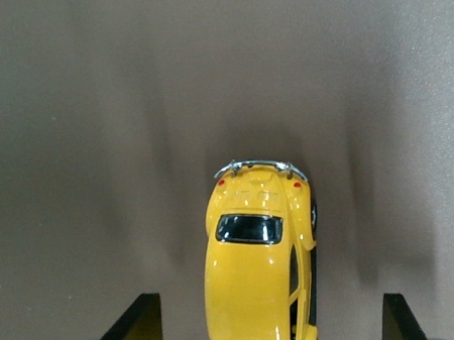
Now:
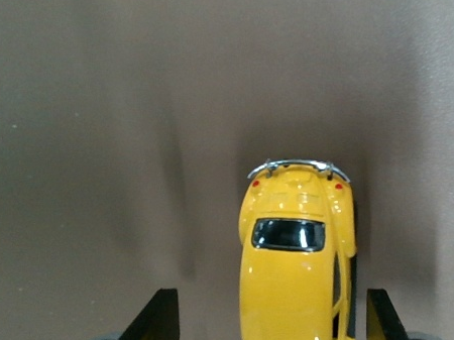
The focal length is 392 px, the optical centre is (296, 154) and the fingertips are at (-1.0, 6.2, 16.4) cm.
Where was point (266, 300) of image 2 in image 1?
[229, 291]
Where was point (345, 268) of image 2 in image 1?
[303, 260]
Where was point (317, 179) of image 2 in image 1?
[277, 178]
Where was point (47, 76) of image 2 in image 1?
[38, 75]
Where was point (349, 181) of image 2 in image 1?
[307, 179]
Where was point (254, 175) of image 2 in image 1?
[221, 174]
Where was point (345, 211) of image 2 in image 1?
[303, 207]
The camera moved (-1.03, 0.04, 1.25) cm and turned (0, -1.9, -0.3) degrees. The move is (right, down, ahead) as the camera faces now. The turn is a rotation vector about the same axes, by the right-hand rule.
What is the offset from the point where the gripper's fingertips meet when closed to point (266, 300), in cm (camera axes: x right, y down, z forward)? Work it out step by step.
Match in image 1: (229, 291)
Lens distortion: small
Corrected for the turn = (229, 291) rotated by (0, 1.9, 0.3) degrees = (242, 290)
Disparity in x = 242 - 266 = -24 px
Pixels from centre = 242 - 296 = -54 px
Depth = (focal length * move right - pixels from centre * move ahead) / disparity = (392 * (-1.03) - (-54) * 1.25) / (-24) = (-403.76 - (-67.5)) / (-24) = -336.26 / (-24) = 14.0 cm
Right of the camera = (x - centre x) * depth / focal length = (266 - 296) * 14.0 / 392 = -1.1 cm
Down from the camera = (y - centre y) * depth / focal length = (300 - 154) * 14.0 / 392 = 5.2 cm
Offset = (right, down, depth) - fingertips = (-1.1, 5.2, 14.0) - (-1.0, 6.2, 16.4) = (-0.1, -1.0, -2.4) cm
If I closed now, would that point be between the fingertips? maybe
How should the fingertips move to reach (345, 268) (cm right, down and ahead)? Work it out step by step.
Match in image 1: (303, 260)
Lens distortion: small
Corrected for the turn = (303, 260) rotated by (0, 1.9, 0.3) degrees = (315, 260)
Disparity in x = 315 - 345 = -30 px
Pixels from centre = 315 - 296 = 19 px
Depth = (focal length * move right - pixels from centre * move ahead) / disparity = (392 * (-1.03) - 19 * 1.25) / (-30) = (-403.76 - 23.75) / (-30) = -427.51 / (-30) = 14.3 cm
Right of the camera = (x - centre x) * depth / focal length = (345 - 296) * 14.3 / 392 = 1.8 cm
Down from the camera = (y - centre y) * depth / focal length = (268 - 154) * 14.3 / 392 = 4.2 cm
Offset = (right, down, depth) - fingertips = (1.8, 4.2, 14.3) - (-1.0, 6.2, 16.4) = (2.8, -2.0, -2.1) cm
If I closed now, would that point be between the fingertips? no
